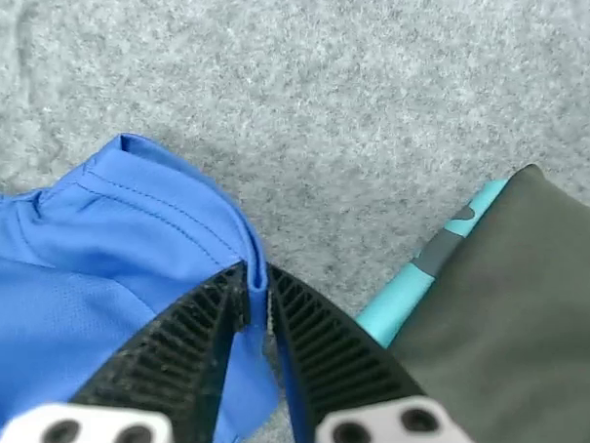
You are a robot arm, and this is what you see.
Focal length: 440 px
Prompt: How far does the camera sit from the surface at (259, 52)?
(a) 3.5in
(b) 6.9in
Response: (b) 6.9in

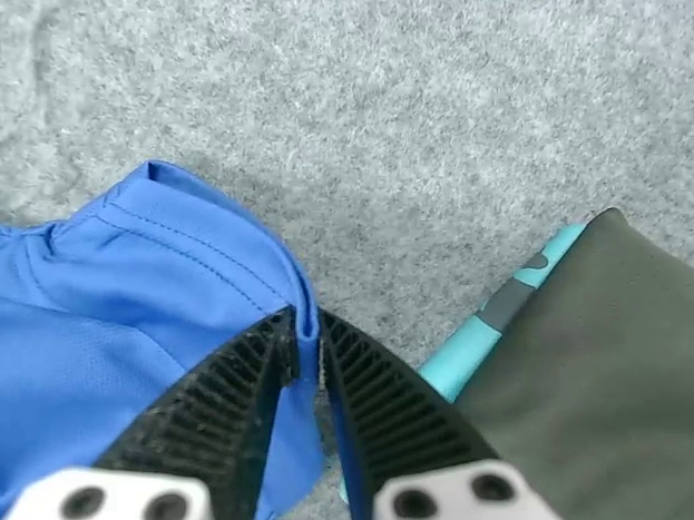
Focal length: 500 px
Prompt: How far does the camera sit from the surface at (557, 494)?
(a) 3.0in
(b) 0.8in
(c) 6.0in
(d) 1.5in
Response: (c) 6.0in

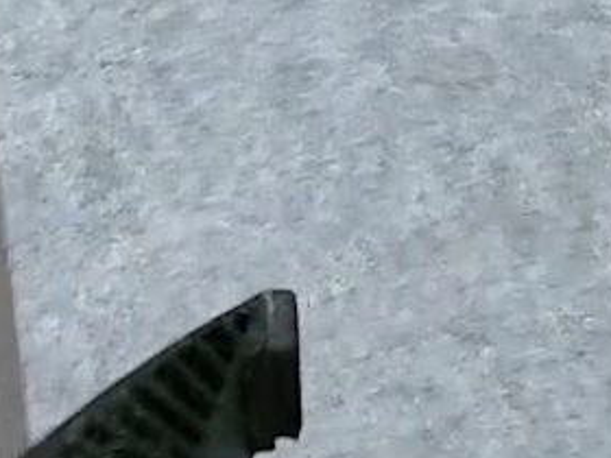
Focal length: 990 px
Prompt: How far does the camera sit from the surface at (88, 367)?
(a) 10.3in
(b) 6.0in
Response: (a) 10.3in

